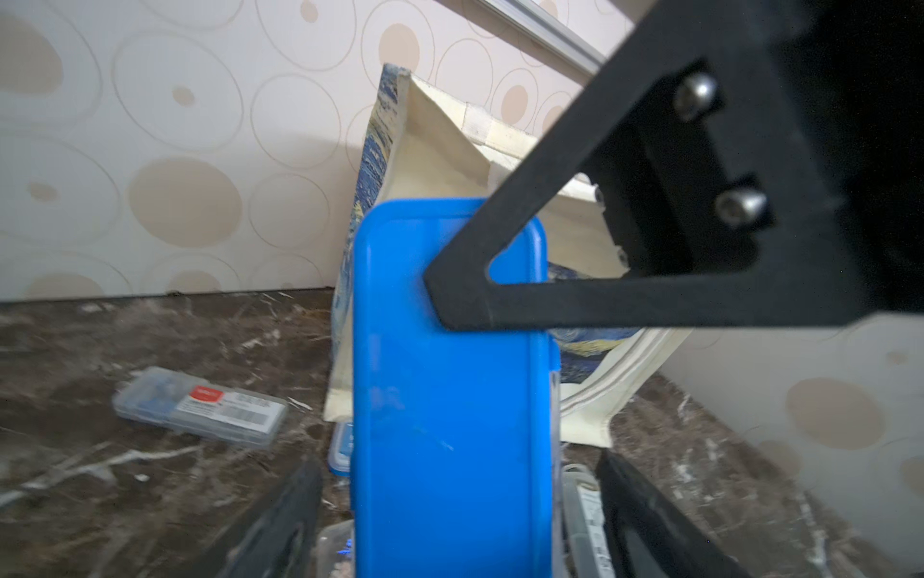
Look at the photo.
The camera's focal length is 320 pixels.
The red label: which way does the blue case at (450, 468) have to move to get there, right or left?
Left

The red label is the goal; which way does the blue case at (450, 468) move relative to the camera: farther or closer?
Farther

